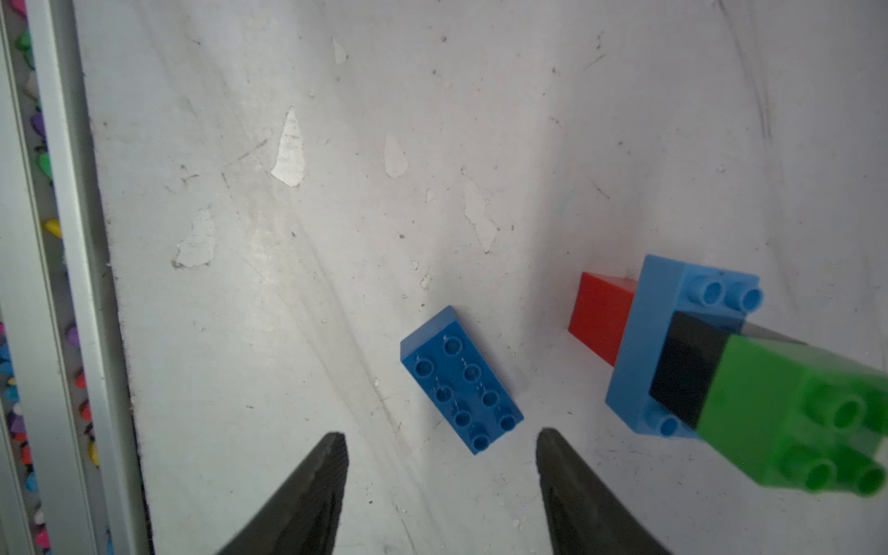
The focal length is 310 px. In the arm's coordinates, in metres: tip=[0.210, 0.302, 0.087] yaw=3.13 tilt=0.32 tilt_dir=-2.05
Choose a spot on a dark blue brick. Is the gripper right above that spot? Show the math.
Dark blue brick: at (461, 379)
Spot straight below the gripper: (424, 369)
Offset right in the picture ≈ 0.018 m
Offset up in the picture ≈ -0.009 m
Picture right, in the arm's axes = (cos(yaw), sin(yaw)) = (cos(3.13), sin(3.13)) = (-1.000, 0.012)
Picture up, in the arm's axes = (-sin(yaw), cos(yaw)) = (-0.012, -1.000)
Move = offset right · picture right + offset up · picture up = 0.018 · (-1.000, 0.012) + (-0.009) · (-0.012, -1.000) = (-0.018, 0.009) m
Goal = tip + move = (0.210, 0.302) + (-0.018, 0.009) = (0.192, 0.311) m
Distance to move = √((-0.018)² + 0.009²) = 0.02012 m
Lined up (within 0.02 m)? 0.02012 ≥ 0.02, so no
